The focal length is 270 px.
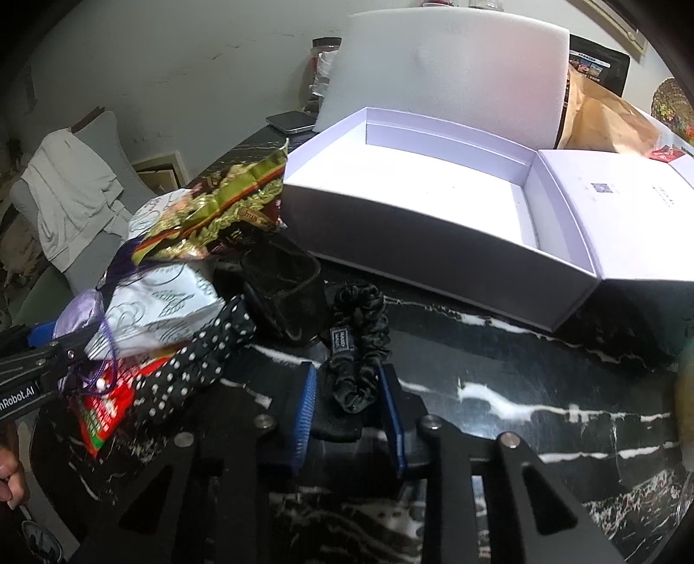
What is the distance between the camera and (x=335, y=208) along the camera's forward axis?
0.153 meters

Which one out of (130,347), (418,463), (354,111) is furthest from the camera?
(354,111)

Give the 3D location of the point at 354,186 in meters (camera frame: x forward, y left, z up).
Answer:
(0.246, -0.009, 0.111)

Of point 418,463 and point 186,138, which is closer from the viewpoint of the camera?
point 418,463

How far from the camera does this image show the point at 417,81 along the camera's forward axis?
10.17 inches

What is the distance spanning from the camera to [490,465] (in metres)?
0.062

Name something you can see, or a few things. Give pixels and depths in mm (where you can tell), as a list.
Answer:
- white foam sheet (446, 65)
- black scrunchie (359, 347): 131 mm
- gold-green snack bag (216, 213): 116 mm
- phone (290, 121): 394 mm
- polka-dot band (203, 355)
- black pouch (282, 286): 128 mm

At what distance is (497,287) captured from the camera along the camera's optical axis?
0.144 meters

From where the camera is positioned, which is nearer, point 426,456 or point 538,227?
point 426,456

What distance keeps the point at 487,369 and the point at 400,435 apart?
0.092 m

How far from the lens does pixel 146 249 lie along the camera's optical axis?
109 millimetres

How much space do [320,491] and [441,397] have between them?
0.079 m

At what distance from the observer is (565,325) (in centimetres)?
15.0

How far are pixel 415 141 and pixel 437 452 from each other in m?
0.336

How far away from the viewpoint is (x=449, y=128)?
10.10 inches

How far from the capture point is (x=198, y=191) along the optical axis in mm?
118

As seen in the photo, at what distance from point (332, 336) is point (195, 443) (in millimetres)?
90

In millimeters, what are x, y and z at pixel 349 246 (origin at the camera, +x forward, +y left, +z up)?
(173, -3, 35)
